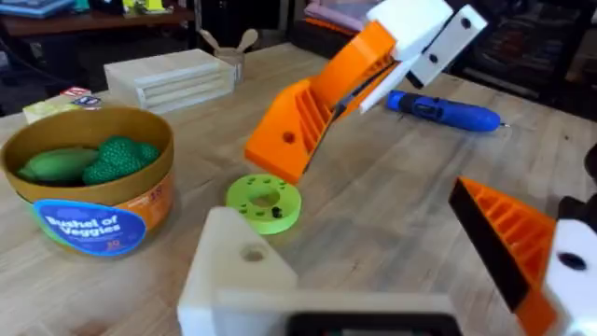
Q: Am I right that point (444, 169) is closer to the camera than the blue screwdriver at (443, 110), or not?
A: yes
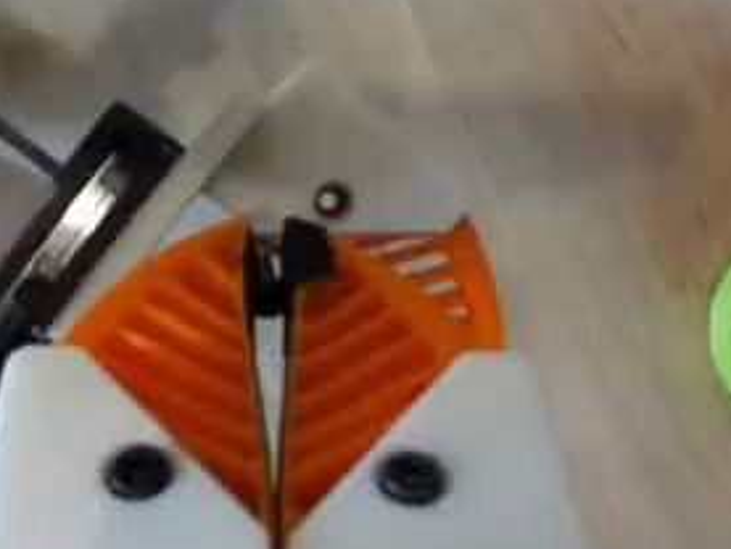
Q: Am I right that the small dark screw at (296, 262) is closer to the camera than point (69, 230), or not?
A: yes
